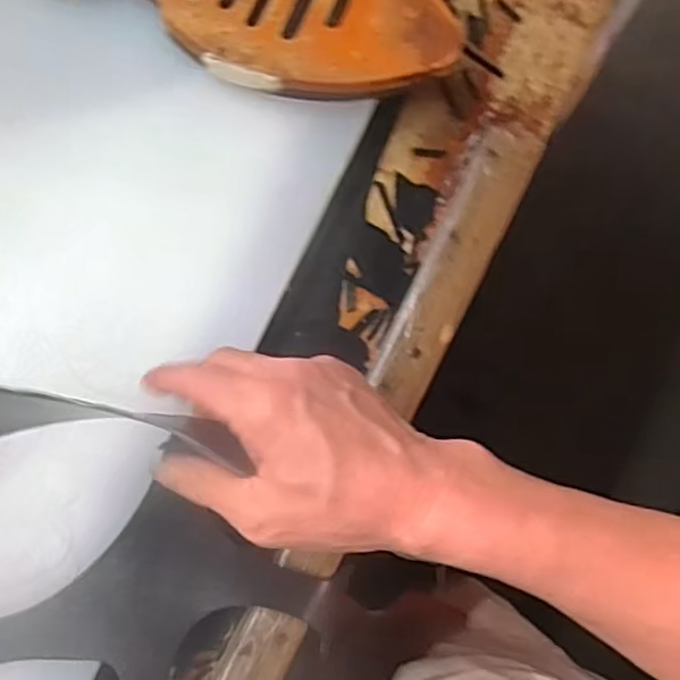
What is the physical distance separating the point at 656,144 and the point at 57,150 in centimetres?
147.7

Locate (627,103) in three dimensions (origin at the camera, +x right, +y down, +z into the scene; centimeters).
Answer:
(59.6, -48.3, 164.1)

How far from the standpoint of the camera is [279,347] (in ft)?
1.416

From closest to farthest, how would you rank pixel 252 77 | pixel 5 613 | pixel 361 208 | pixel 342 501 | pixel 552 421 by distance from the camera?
pixel 342 501 < pixel 5 613 < pixel 252 77 < pixel 361 208 < pixel 552 421

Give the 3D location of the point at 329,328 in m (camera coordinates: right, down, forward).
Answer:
(-0.007, -0.005, 0.447)

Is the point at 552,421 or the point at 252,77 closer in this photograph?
the point at 252,77

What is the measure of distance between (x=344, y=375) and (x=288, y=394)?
39 mm

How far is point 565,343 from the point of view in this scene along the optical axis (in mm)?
1673

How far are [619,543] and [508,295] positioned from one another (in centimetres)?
144.6

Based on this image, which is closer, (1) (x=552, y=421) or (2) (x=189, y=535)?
(2) (x=189, y=535)

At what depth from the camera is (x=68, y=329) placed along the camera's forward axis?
393 mm

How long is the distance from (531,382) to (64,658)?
145.9 centimetres

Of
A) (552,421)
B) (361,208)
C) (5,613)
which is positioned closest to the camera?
(5,613)

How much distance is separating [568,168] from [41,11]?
1.442 meters

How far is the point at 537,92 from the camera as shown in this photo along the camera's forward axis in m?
0.506

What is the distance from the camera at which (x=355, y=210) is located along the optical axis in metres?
0.467

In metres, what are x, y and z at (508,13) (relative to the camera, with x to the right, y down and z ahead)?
(0.109, -0.212, 0.518)

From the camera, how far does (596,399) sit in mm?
1621

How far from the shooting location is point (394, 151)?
477mm

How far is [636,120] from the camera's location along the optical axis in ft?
5.363

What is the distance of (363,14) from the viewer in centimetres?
43.6

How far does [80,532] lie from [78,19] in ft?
0.971

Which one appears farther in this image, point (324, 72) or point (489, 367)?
point (489, 367)
